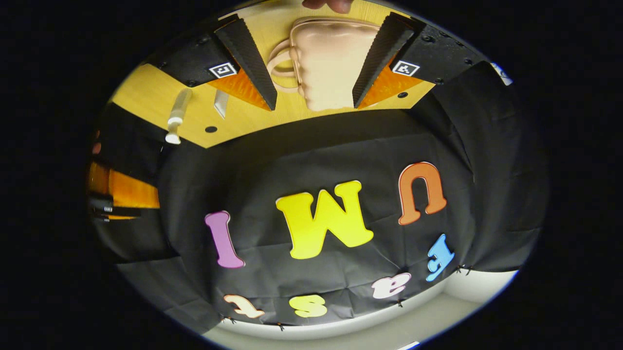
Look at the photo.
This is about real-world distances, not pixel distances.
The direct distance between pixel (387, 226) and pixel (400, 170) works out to 228 mm.
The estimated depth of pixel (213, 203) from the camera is 475 mm.
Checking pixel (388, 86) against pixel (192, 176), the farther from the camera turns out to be pixel (192, 176).
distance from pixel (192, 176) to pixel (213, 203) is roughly 175 mm
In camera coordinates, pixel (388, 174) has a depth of 495 mm.
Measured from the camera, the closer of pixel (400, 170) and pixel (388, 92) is pixel (388, 92).
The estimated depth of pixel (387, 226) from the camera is 449 mm.
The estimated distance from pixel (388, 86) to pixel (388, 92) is 11 mm.
